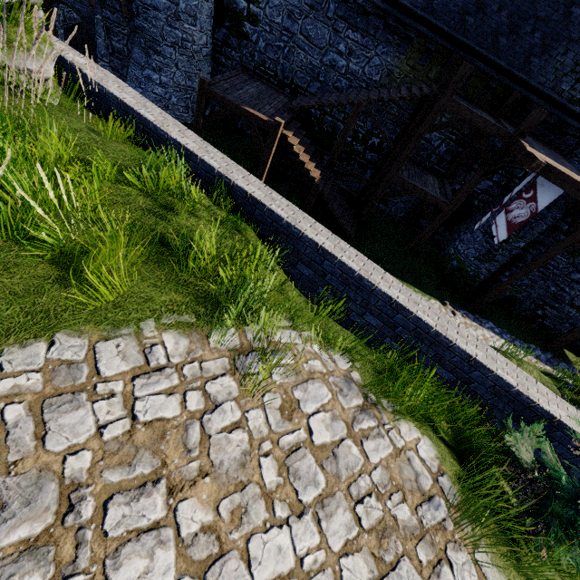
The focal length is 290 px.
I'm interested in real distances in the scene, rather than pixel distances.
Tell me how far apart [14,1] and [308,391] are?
757 centimetres

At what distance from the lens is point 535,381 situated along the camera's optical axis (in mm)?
4723

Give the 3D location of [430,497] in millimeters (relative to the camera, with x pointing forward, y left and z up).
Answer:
(2844, -1373, -2040)

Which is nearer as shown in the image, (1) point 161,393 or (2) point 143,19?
(1) point 161,393

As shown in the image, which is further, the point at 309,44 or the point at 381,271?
the point at 309,44

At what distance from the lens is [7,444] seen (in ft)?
6.41

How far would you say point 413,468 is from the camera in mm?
2975

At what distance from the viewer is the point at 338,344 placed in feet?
12.0

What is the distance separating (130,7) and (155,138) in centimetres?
1172

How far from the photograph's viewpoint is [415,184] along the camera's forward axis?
12.5m

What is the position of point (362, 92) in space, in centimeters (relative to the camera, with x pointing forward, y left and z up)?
(1170, -291, 795)

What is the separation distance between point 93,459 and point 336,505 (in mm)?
1958

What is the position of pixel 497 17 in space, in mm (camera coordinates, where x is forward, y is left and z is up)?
(10758, -7715, 10102)

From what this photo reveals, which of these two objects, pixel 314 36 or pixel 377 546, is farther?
pixel 314 36

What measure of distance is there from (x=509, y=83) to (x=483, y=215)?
567 centimetres

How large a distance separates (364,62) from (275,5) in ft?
14.8

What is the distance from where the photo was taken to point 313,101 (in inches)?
465

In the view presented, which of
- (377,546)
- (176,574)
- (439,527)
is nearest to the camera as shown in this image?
(176,574)

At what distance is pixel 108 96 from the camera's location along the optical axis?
210 inches

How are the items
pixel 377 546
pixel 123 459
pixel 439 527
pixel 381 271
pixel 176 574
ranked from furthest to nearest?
pixel 381 271 > pixel 439 527 > pixel 377 546 > pixel 123 459 > pixel 176 574

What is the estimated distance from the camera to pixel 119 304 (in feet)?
9.32

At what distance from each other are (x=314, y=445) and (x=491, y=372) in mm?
3430

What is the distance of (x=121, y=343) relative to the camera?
2631 millimetres
